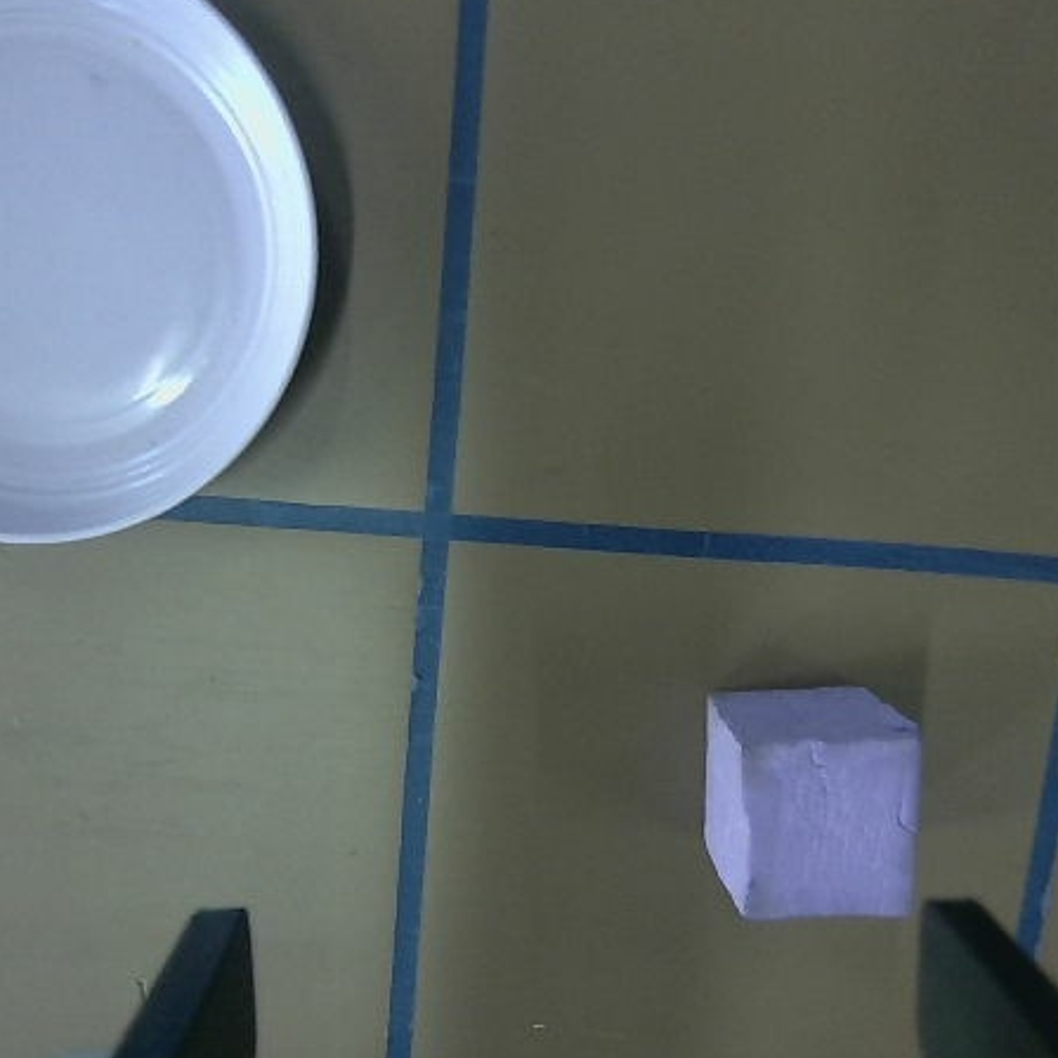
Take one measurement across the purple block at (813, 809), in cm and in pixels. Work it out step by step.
Actual size ~ 7.7 cm
Opposite edges: (813, 690), (813, 915)
Size in the image = 915 - 690 = 225 px
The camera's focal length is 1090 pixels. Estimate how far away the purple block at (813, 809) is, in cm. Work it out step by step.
Distance from the camera = focal length * actual size / size in the image = 1090 * 7.7 / 225 = 37.3 cm
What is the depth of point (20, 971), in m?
0.428
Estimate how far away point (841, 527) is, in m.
0.394
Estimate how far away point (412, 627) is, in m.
0.402
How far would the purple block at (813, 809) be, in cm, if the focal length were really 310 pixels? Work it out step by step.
Distance from the camera = focal length * actual size / size in the image = 310 * 7.7 / 225 = 10.6 cm
